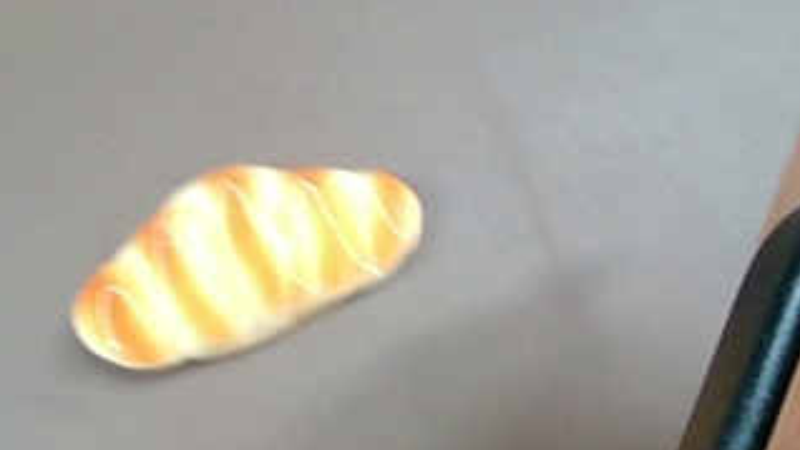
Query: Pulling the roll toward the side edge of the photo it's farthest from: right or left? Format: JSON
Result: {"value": "right"}
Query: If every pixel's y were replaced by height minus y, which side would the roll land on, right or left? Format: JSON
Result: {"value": "left"}
